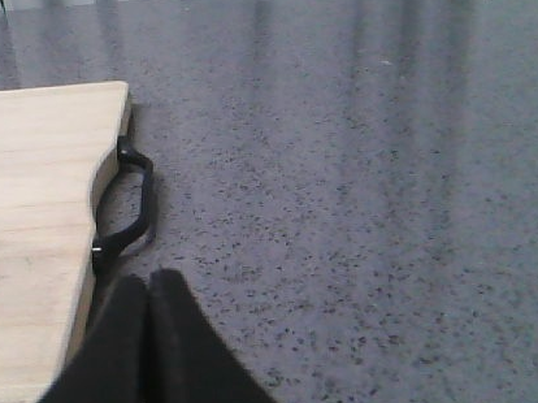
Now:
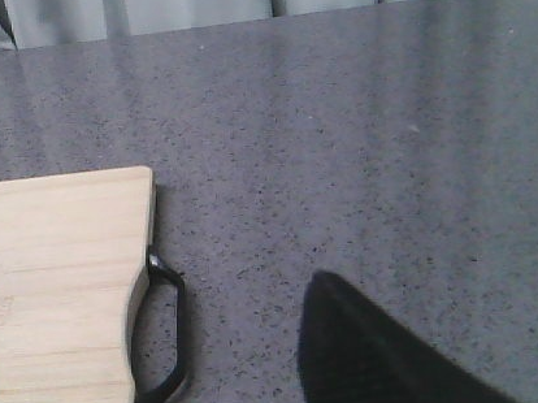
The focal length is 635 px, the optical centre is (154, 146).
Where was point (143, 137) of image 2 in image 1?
[123, 71]
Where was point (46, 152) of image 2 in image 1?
[26, 81]
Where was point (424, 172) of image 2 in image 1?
[393, 92]
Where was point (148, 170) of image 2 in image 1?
[125, 84]
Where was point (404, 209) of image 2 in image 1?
[372, 118]
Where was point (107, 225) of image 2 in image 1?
[80, 121]
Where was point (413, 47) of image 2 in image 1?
[391, 7]
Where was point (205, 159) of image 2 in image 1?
[182, 86]
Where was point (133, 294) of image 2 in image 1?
[101, 169]
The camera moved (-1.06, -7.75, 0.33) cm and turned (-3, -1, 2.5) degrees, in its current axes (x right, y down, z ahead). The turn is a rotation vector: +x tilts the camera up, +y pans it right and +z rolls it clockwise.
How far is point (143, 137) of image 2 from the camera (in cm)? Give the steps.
In image 1: (123, 71)
Lens distortion: small
Corrected for the turn = (123, 71) rotated by (3, 1, -2.5) degrees = (130, 38)
Parallax in y = 38 - 137 = -99 px
Pixels from centre = 38 - 146 = -108 px
Depth = (focal length * move down - pixels from centre * move ahead) / parallax = (635 * (-7.75) - (-108) * 0.33) / (-99) = (-4921.25 - (-35.64)) / (-99) = -4885.61 / (-99) = 49.3 cm
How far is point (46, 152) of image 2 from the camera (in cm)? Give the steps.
In image 1: (26, 81)
Lens distortion: small
Corrected for the turn = (26, 81) rotated by (3, 1, -2.5) degrees = (33, 53)
Parallax in y = 53 - 152 = -99 px
Pixels from centre = 53 - 146 = -93 px
Depth = (focal length * move down - pixels from centre * move ahead) / parallax = (635 * (-7.75) - (-93) * 0.33) / (-99) = (-4921.25 - (-30.69)) / (-99) = -4890.56 / (-99) = 49.4 cm
